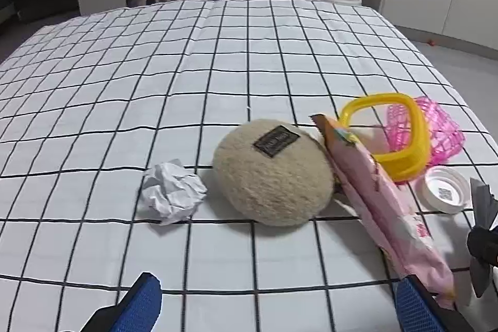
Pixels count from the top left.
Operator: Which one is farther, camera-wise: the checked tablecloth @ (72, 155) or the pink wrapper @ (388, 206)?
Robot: The checked tablecloth
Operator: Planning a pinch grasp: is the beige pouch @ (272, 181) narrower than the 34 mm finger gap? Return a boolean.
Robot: False
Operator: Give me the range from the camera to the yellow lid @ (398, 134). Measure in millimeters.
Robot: 239 mm
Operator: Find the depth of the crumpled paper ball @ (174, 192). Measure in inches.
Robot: 7.0 in
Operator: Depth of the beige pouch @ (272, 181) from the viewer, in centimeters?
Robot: 17.2 cm
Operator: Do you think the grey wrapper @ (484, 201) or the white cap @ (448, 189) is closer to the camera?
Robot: The grey wrapper
